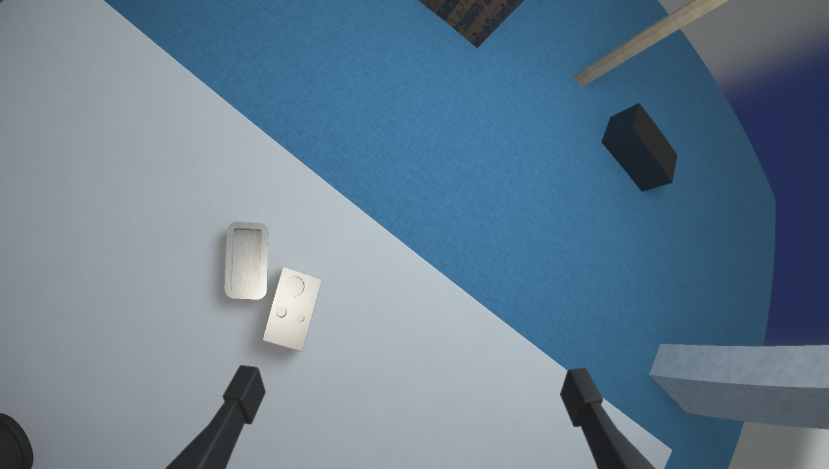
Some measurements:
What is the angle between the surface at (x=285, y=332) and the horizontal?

0 deg

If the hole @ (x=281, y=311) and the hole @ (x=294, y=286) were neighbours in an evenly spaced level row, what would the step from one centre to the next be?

33 mm

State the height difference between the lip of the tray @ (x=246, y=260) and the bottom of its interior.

8 mm

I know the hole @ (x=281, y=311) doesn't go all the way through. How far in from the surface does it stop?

18 mm

